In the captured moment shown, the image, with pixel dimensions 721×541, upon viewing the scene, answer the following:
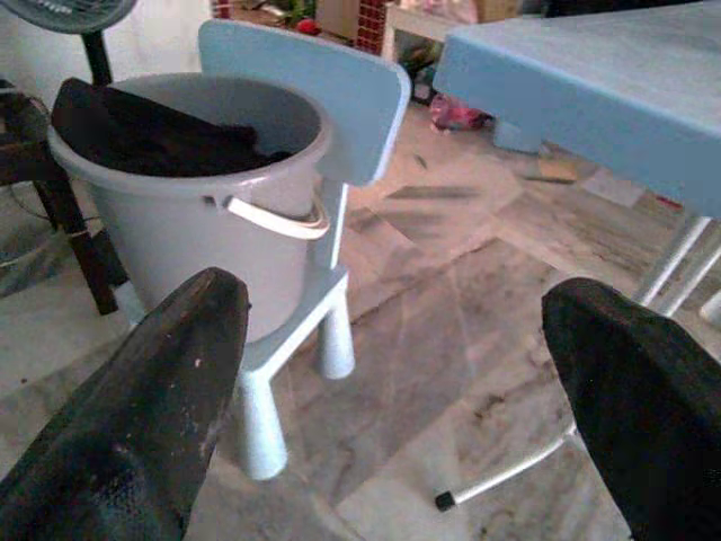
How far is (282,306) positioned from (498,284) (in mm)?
822

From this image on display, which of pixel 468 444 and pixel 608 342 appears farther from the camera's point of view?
pixel 468 444

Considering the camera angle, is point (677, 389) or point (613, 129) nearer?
point (677, 389)

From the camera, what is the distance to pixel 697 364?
0.066 metres

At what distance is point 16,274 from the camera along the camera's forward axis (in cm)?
118.3

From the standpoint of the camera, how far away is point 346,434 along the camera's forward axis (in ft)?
3.049

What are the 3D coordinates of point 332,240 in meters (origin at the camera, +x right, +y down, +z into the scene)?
(-0.052, -0.043, 0.823)

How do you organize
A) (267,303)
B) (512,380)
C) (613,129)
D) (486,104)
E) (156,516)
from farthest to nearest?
(512,380)
(267,303)
(486,104)
(613,129)
(156,516)

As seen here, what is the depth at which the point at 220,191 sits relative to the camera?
1.509 feet

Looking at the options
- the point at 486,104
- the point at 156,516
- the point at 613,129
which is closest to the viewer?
the point at 156,516

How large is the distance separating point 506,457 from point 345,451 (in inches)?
13.04

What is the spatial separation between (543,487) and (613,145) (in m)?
0.811

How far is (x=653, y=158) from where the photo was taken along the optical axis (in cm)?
27.4

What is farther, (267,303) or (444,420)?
(444,420)

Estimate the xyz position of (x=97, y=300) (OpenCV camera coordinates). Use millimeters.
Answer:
(-629, 85, 1071)

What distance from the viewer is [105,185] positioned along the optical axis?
17.75 inches

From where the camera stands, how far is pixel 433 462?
0.900 m

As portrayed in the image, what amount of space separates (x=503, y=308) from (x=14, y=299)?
1264 mm

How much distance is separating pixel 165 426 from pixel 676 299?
2.774 feet

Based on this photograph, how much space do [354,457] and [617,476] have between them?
0.892m

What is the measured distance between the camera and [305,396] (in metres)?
0.988

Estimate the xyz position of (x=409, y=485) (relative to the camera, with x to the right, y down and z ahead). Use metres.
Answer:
(0.092, 0.423, 0.865)

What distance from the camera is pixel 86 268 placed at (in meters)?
1.012
